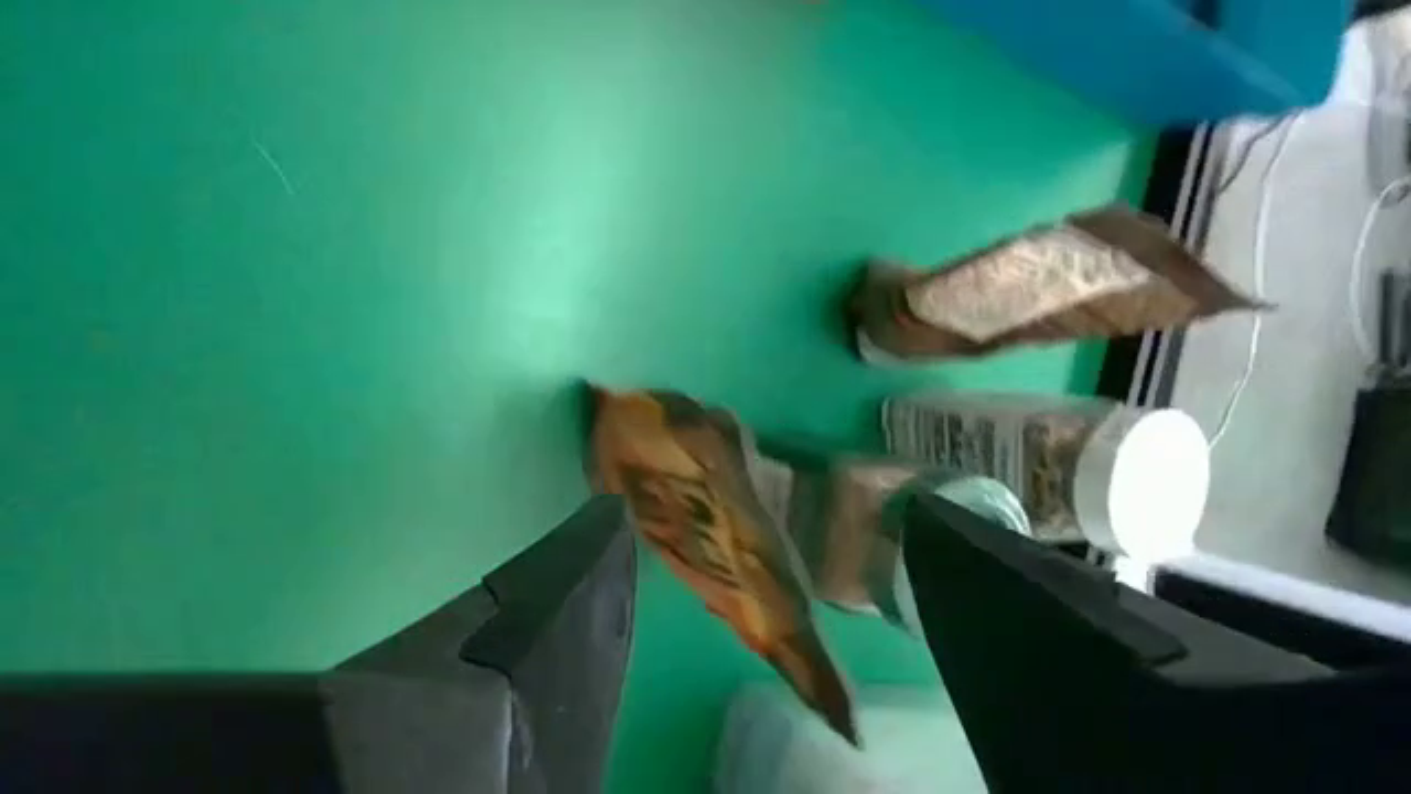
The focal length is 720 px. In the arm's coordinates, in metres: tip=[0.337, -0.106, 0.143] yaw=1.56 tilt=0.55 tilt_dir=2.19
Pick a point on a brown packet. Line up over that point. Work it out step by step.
Brown packet: at (713, 530)
Going straight down, the gripper lands at: (557, 439)
Gap right in the image: about 0.016 m
Gap up in the image: about -0.014 m
Image right, in the arm's axes = (cos(yaw), sin(yaw)) = (cos(1.56), sin(1.56)) = (0.011, 1.000)
Image up, in the arm's axes = (-sin(yaw), cos(yaw)) = (-1.000, 0.011)
Move = gap right * image right + gap up * image up = 0.016 * (0.011, 1.000) + (-0.014) * (-1.000, 0.011) = (0.014, 0.016) m
Goal = tip + move = (0.337, -0.106) + (0.014, 0.016) = (0.351, -0.090) m
Length of the move = sqrt(0.014^2 + 0.016^2) = 0.021 m
Lined up before moving (within 0.02 m)? 0.021 >= 0.02, so no
